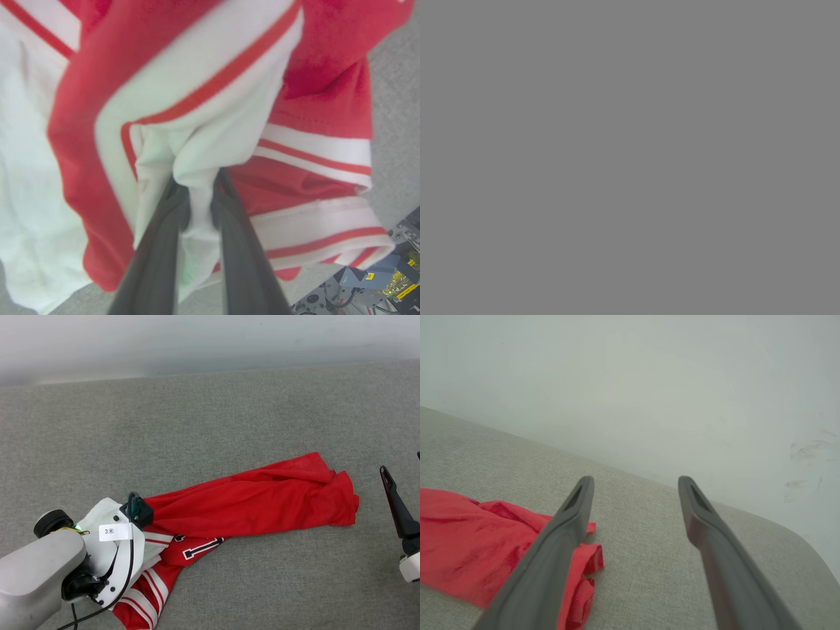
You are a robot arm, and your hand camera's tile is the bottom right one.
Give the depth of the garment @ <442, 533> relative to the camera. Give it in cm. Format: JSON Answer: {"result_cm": 20.4}
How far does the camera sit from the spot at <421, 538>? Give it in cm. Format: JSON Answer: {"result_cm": 19.7}
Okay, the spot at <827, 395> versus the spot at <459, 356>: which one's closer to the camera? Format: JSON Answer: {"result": "spot at <827, 395>"}
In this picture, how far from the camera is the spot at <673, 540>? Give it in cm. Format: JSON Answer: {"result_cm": 30.5}
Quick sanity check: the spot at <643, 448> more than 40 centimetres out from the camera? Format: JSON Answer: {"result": true}
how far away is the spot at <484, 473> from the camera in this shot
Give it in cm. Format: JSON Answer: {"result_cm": 33.3}
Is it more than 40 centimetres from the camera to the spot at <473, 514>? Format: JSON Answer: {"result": false}
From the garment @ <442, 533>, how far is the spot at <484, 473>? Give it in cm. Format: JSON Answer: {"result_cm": 14.8}
